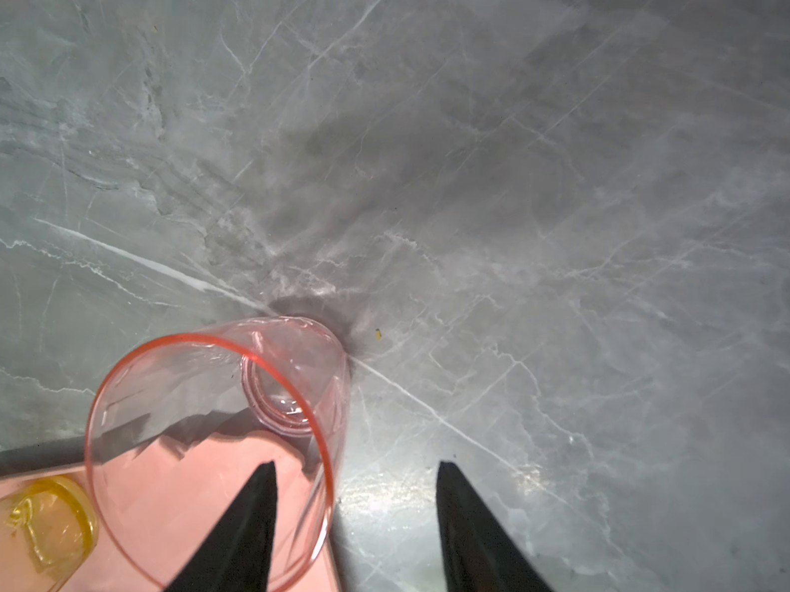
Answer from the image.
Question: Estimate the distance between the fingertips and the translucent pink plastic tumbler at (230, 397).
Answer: 122 millimeters

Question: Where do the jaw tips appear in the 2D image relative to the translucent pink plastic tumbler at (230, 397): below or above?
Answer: below

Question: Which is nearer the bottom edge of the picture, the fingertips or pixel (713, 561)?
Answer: pixel (713, 561)

